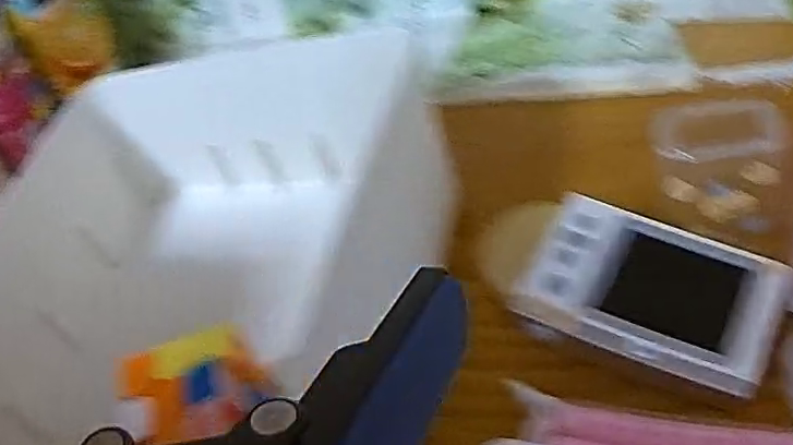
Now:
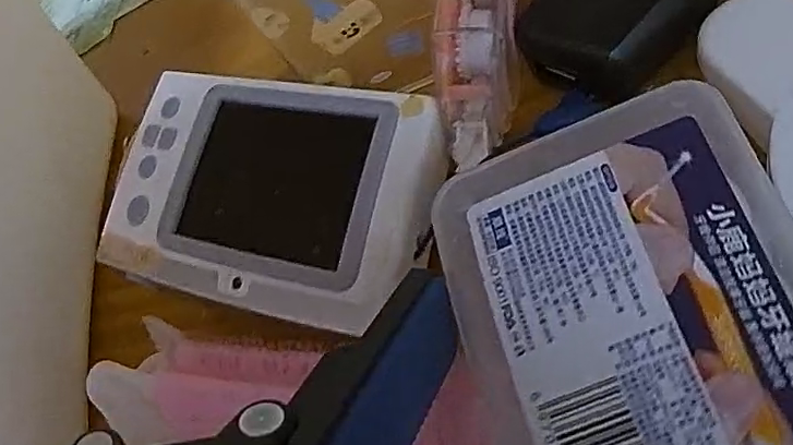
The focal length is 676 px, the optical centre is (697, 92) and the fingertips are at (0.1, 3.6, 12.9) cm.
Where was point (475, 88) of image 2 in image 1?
out of view
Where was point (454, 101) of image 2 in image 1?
out of view
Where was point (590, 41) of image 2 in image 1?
out of view
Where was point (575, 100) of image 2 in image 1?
out of view
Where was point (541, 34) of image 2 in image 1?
out of view
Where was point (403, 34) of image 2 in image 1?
[758, 218]
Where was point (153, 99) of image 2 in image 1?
[565, 209]
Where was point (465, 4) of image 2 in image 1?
out of view
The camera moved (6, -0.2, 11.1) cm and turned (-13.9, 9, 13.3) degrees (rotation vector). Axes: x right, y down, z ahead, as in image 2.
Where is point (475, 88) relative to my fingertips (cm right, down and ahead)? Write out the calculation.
In image 1: out of view, so can't triangulate
Estimated depth ≈ 14.2 cm
Right of the camera ≈ -4.9 cm
Down from the camera ≈ -0.1 cm
From the fingertips = (right, down, depth) - fingertips = (-4.9, -0.1, 14.2) - (0.1, 3.6, 12.9) = (-5.0, -3.7, 1.3) cm
Between the fingers? no
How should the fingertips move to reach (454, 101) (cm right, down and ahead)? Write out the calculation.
In image 1: out of view, so can't triangulate
Estimated depth ≈ 14.2 cm
Right of the camera ≈ -5.4 cm
Down from the camera ≈ 0.2 cm
From the fingertips = (right, down, depth) - fingertips = (-5.4, 0.2, 14.2) - (0.1, 3.6, 12.9) = (-5.5, -3.4, 1.3) cm
Between the fingers? no
